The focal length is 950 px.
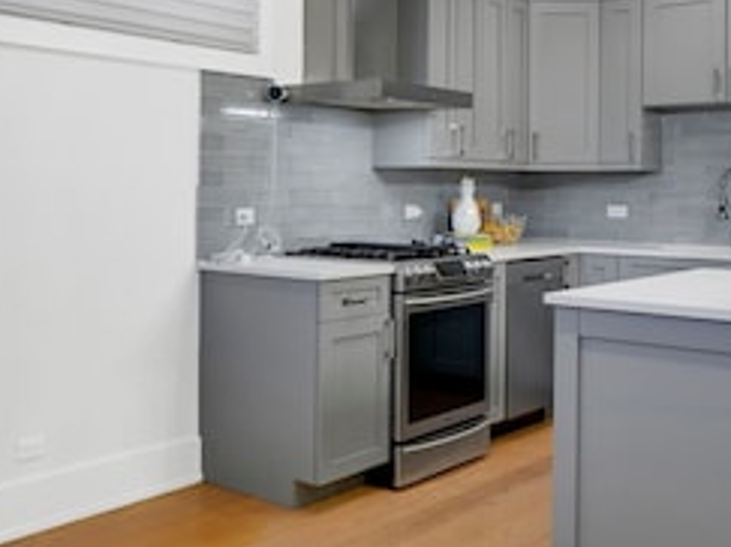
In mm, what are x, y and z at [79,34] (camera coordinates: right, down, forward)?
(-1078, -901, 3417)

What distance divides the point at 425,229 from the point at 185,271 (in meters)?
1.86

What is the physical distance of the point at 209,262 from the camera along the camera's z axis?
404 cm

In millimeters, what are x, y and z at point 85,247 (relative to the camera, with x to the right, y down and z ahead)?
(-1073, -95, 3532)

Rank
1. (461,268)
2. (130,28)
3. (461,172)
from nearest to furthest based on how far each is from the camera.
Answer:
1. (130,28)
2. (461,268)
3. (461,172)

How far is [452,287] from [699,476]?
173 cm

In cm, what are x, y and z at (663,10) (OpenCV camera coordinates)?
(161, -148, 557)

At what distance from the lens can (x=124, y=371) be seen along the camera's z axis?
3743mm

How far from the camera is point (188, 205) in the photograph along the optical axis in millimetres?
3962

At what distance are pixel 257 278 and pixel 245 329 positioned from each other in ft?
0.76

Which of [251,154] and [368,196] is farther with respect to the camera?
[368,196]

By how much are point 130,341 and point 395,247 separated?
135 centimetres

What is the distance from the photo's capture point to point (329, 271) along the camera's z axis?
3770 mm

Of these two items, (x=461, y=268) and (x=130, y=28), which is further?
(x=461, y=268)

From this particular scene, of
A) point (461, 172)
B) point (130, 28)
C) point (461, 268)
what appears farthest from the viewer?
point (461, 172)

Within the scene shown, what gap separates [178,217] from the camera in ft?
12.9

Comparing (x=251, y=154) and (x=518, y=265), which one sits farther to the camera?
(x=518, y=265)

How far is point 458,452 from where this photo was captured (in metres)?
4.52

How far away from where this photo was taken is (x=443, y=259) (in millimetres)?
4369

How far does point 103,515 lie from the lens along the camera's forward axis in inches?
143

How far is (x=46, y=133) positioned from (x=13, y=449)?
1149 millimetres

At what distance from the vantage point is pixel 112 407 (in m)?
3.70

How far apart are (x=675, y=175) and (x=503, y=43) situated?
1320mm
